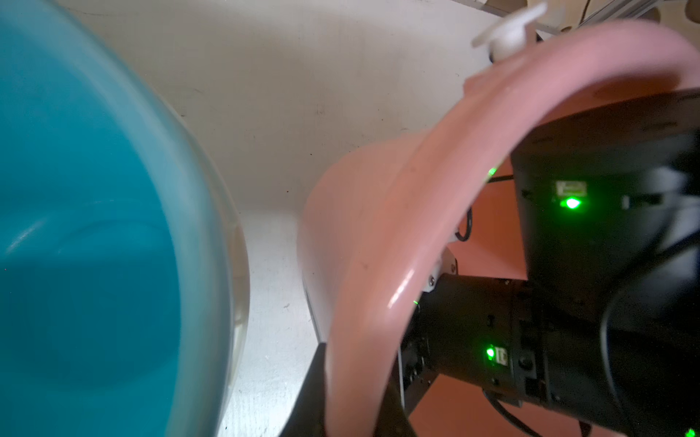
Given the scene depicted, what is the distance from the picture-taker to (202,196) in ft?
0.23

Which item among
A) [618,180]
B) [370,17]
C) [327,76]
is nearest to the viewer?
[618,180]

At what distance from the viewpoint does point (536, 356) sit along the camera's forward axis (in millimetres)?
118

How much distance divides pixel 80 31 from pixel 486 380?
0.20 m

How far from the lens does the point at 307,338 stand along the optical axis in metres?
0.25

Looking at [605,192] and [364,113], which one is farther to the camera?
[364,113]

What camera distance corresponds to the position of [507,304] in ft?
0.44

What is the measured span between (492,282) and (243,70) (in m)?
0.30

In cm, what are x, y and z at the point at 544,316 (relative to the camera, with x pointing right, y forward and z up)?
(9.7, 12.0, -4.6)

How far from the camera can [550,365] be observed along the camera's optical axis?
11.3 centimetres

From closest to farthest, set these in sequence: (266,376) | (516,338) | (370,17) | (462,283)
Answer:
(516,338) < (462,283) < (266,376) < (370,17)

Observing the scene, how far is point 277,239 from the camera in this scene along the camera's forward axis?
0.26m

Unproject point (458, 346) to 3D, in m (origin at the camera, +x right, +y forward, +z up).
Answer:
(0.062, 0.137, -0.068)

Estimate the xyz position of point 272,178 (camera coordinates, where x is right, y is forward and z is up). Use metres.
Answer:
(-0.082, 0.262, 0.039)

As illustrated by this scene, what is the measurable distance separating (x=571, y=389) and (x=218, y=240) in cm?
15.6

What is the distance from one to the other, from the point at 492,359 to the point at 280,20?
366 mm

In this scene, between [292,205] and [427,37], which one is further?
[427,37]

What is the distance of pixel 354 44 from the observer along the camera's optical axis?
0.32 m

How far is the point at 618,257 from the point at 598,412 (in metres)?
0.06

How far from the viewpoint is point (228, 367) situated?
0.250ft

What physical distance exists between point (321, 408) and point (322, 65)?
0.32 meters

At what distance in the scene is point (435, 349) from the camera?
14.7 cm

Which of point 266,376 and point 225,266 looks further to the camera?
point 266,376
